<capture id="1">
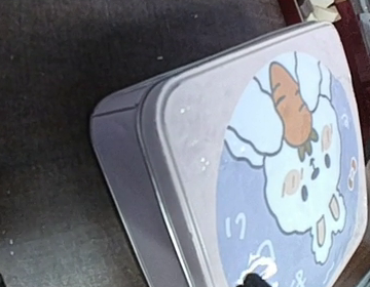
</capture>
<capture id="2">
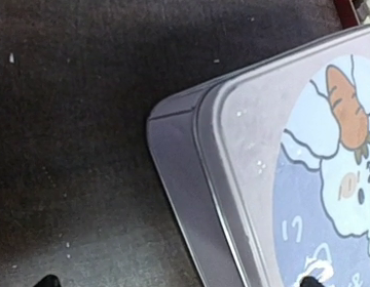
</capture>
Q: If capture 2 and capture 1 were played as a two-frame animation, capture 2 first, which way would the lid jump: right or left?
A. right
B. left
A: B. left
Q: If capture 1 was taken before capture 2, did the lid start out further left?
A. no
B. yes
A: B. yes
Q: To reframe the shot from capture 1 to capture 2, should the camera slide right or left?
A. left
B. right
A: A. left
